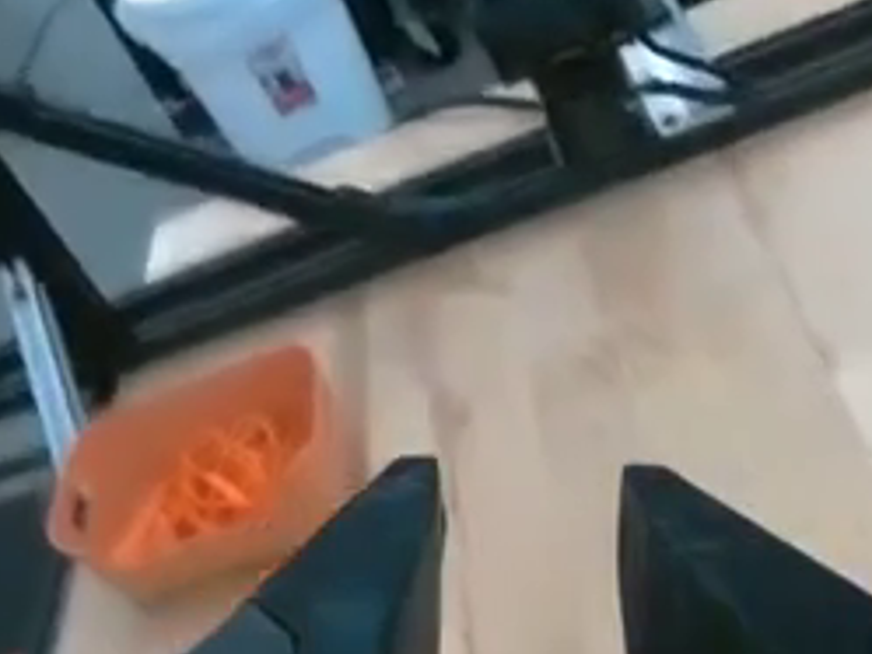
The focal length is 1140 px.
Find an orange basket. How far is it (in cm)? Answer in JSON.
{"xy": [204, 477], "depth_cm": 60.3}
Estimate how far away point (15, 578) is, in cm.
201.0
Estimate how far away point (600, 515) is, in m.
0.520
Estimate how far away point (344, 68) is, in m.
2.494
